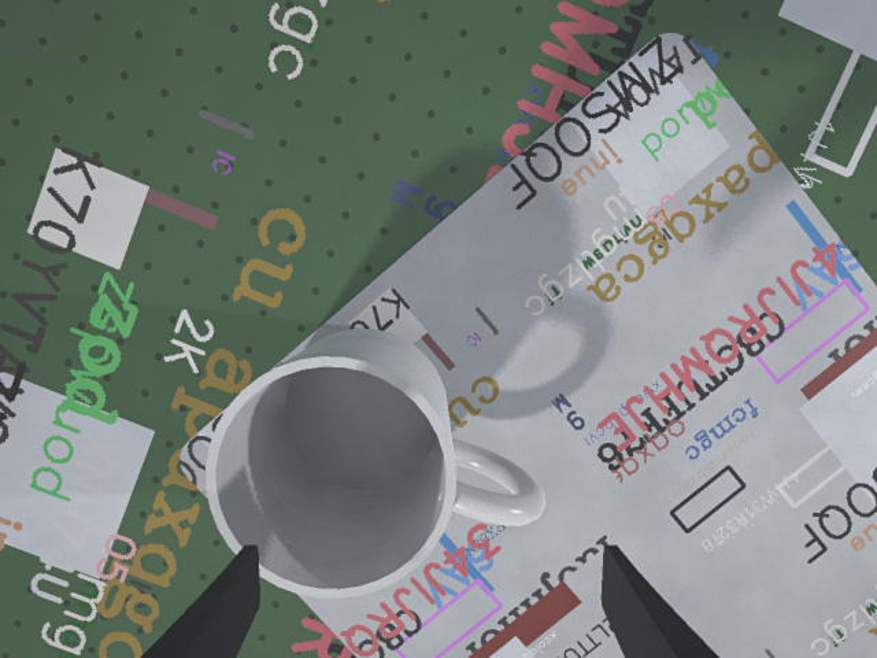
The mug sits 4.1 inches from the gripper's fingertips.
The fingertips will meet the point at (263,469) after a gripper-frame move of 2.4 inches left, 0.2 inches up and 2.4 inches forward.
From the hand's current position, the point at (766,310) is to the right.
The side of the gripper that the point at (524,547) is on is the right.
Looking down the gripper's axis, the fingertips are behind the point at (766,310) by 4.1 inches.
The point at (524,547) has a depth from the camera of 9.9 inches.
